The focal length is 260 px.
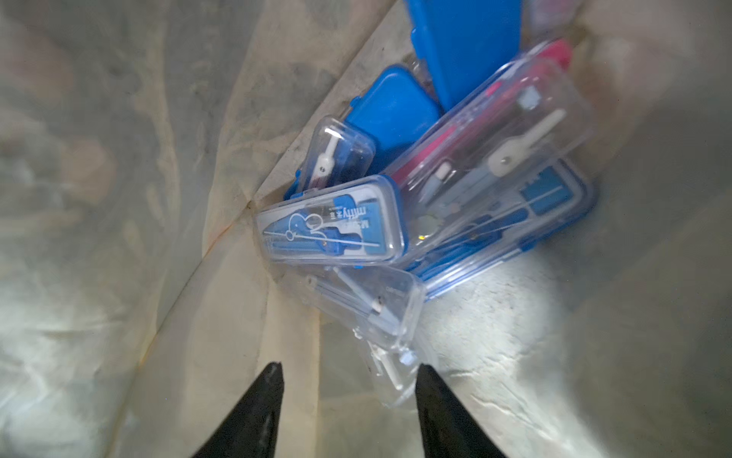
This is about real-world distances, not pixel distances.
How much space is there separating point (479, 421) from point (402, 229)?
125 mm

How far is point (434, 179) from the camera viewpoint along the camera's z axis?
0.151 metres

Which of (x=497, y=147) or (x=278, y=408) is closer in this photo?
(x=278, y=408)

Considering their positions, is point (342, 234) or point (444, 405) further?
point (342, 234)

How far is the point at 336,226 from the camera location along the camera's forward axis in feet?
0.523

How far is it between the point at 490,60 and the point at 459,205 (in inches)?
3.01

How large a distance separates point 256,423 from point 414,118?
16.2 centimetres

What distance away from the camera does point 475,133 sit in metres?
0.137

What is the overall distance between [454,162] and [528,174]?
1.54 inches

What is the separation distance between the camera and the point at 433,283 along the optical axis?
17.1 cm

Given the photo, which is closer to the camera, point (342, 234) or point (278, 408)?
point (278, 408)

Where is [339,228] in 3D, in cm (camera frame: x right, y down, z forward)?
(-1.0, -0.1, 15.9)

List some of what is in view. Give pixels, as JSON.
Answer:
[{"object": "larger clear case", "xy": [492, 131]}, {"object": "plain clear case", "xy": [369, 309]}]

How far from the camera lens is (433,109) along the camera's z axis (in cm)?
15.8

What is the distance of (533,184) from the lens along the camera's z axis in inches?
5.56

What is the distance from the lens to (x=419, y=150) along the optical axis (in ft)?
0.498

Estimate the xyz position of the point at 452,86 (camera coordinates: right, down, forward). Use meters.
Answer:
(0.055, -0.075, 0.144)

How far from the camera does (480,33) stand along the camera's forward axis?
130 millimetres
